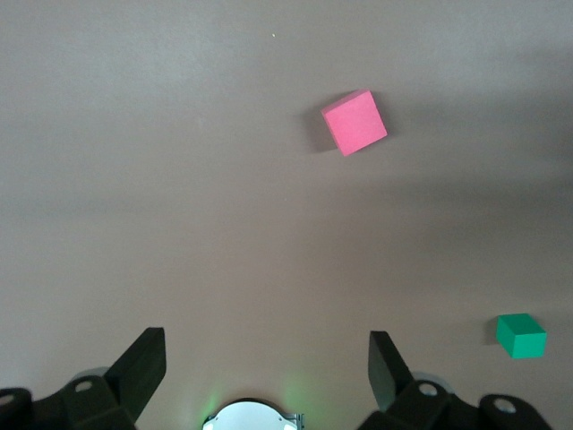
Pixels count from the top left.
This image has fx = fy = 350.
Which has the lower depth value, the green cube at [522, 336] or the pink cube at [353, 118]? The pink cube
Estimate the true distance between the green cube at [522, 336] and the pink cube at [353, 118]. About 0.448 metres
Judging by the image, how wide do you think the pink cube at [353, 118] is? About 0.061 metres
